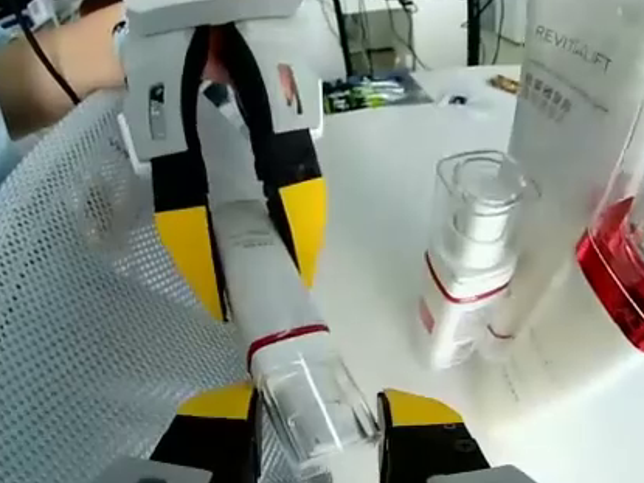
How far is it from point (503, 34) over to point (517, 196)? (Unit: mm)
3828 millimetres
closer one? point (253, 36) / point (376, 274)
point (253, 36)
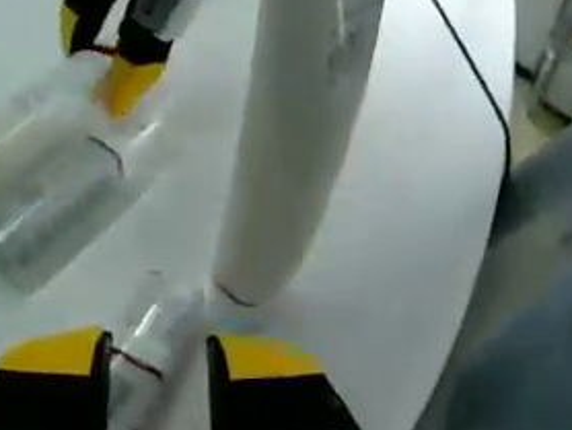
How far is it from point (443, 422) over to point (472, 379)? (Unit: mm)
29 millimetres
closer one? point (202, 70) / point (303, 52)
point (303, 52)
